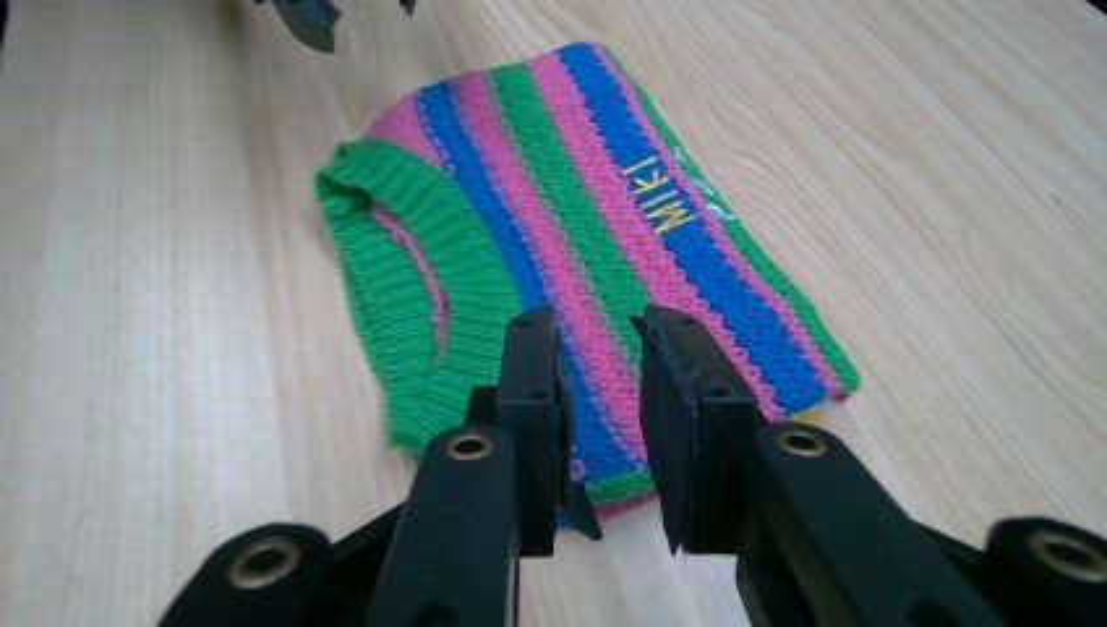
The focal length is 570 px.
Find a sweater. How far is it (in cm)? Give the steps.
Position in the image: (588, 220)
Edges: (375, 373), (722, 197)
Apparent span = sqrt((722 - 375)^2 + (373 - 197)^2) = 389 px
True span ≈ 12.8 cm
Distance from the camera = focal length * true span / apparent span = 570 * 12.8 / 389 = 18.8 cm
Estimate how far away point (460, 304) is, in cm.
17.5
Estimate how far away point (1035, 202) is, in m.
0.257
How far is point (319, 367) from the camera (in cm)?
17.1
